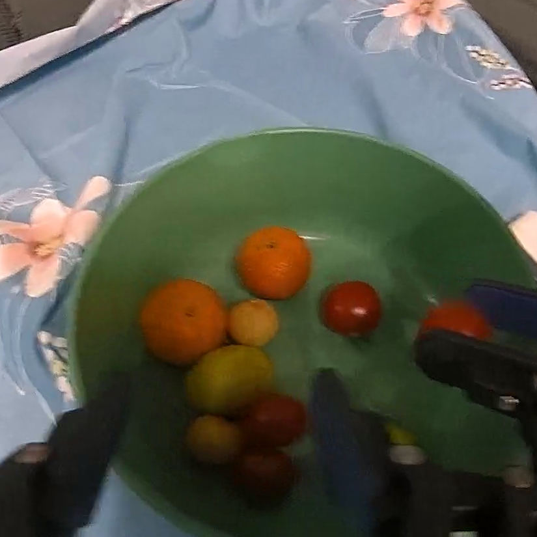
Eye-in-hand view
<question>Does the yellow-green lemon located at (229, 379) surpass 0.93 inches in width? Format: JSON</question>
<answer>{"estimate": true}</answer>
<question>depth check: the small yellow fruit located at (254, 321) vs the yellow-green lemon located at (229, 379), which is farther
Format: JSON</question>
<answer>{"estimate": "small yellow fruit"}</answer>
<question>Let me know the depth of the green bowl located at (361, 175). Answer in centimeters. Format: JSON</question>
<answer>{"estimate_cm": 21.3}</answer>
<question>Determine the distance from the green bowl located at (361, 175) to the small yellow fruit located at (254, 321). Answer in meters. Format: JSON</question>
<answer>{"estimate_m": 0.102}</answer>
